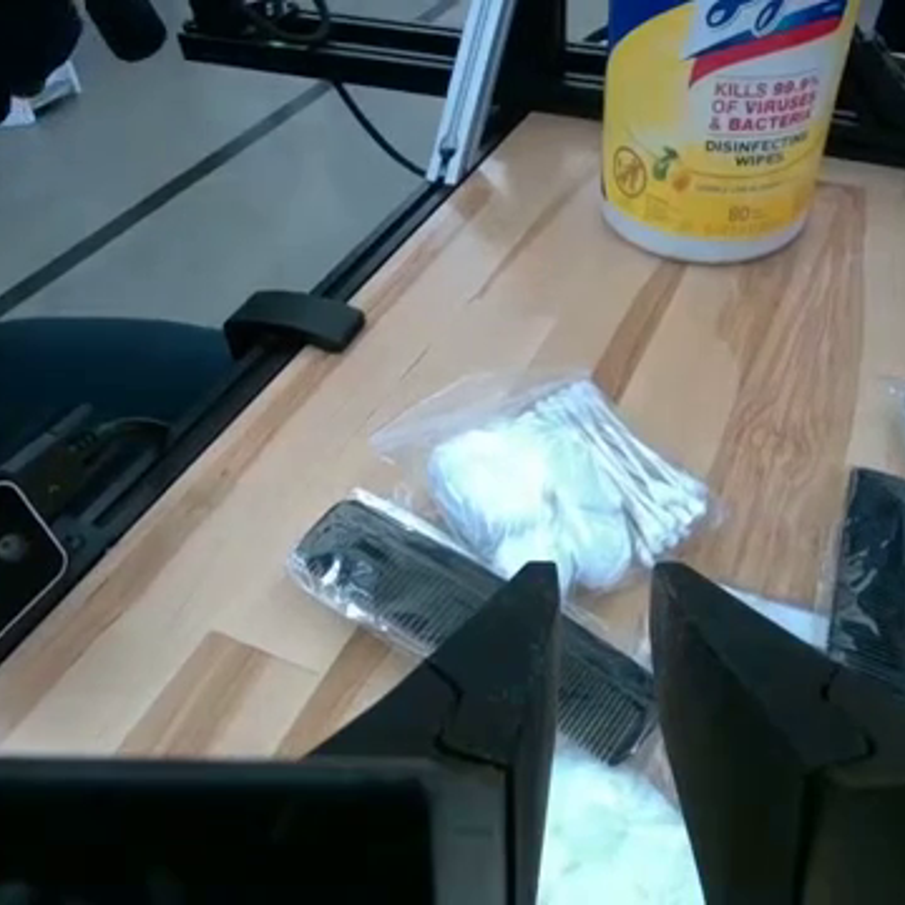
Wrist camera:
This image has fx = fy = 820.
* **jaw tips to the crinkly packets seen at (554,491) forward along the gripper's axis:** 15 centimeters
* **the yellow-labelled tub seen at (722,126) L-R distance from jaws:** 7 centimeters to the right
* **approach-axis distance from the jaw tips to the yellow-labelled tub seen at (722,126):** 29 centimeters
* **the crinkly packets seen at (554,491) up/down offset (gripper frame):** 5 centimeters down
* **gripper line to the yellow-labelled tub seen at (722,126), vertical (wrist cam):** 7 centimeters up
